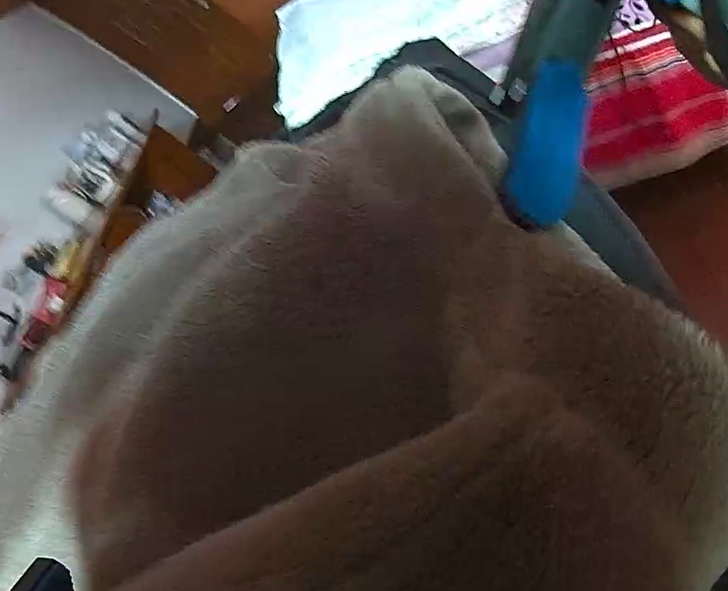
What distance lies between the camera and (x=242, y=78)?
351.1 cm

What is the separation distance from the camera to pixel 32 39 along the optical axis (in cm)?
230.8

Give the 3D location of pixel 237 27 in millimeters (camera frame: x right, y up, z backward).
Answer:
(-784, 2041, -3151)

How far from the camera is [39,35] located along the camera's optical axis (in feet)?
7.787

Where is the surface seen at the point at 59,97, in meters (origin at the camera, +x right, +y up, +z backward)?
(-1.672, 1.308, -2.325)

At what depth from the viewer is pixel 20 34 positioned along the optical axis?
2238mm

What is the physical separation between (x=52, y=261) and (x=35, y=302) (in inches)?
8.40

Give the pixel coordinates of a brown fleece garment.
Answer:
(339,482)

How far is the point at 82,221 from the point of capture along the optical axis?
6.806ft

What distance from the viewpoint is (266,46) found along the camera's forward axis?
130.75 inches

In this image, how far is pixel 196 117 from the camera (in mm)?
3365

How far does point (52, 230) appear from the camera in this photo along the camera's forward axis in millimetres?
1948

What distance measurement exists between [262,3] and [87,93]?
1363mm
